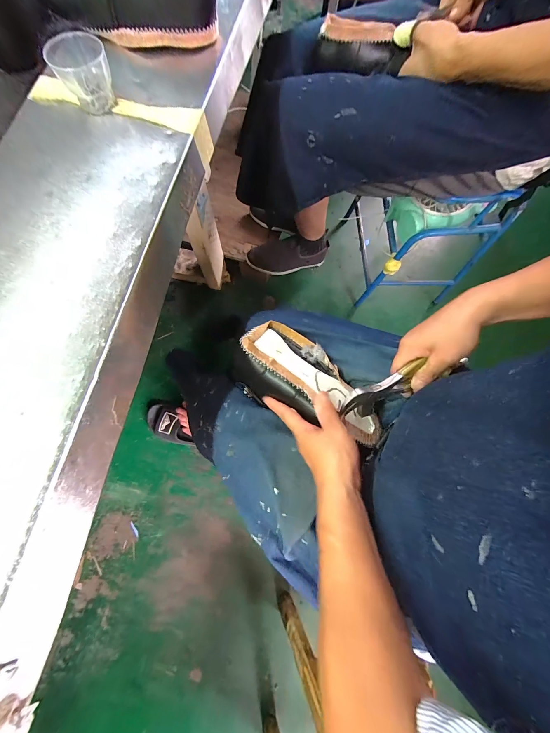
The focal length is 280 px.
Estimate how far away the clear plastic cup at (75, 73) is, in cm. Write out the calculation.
Edges: (53, 37), (111, 110)
Physical span ≈ 11.6 cm
Span in pixels = √((111 − 53)² + (110 − 37)²) = 93 px
Distance = focal length × physical span ÷ span in pixels = 280 × 11.6 ÷ 93 = 34.9 cm
